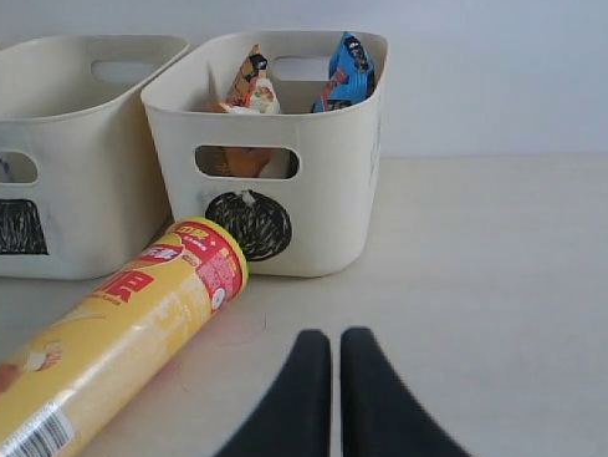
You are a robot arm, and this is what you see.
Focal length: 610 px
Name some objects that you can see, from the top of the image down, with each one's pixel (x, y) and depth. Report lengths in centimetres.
- blue snack bag: [352, 77]; 49.9 cm
- orange snack bag: [251, 91]; 50.8 cm
- white plastic bin: [315, 222]; 46.2 cm

